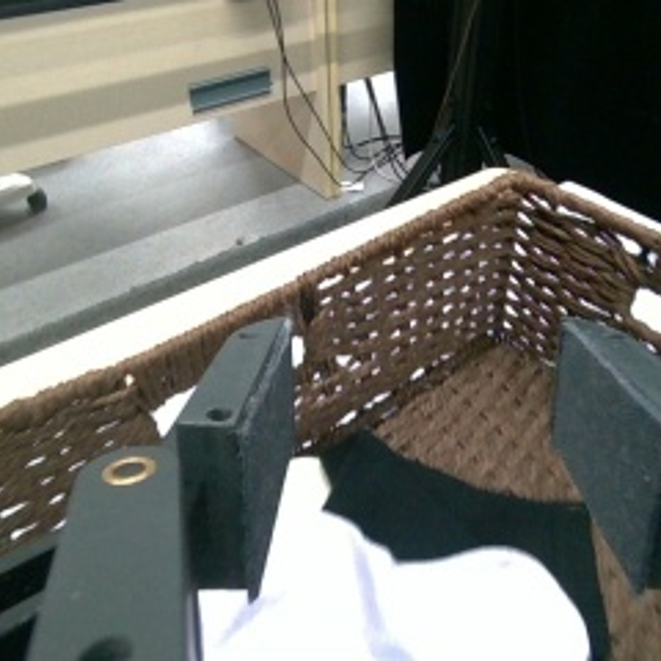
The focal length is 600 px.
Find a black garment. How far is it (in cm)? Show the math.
Location: (425, 516)
Opposite edges: (331, 452), (597, 585)
Size in pixels = √((597 − 331)² + (585 − 452)²) = 297 px
True size ≈ 13.3 cm
Depth = focal length × true size / size in pixels = 600 × 13.3 / 297 = 26.9 cm
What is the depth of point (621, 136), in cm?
133.7
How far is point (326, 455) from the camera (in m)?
0.29
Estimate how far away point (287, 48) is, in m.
1.45
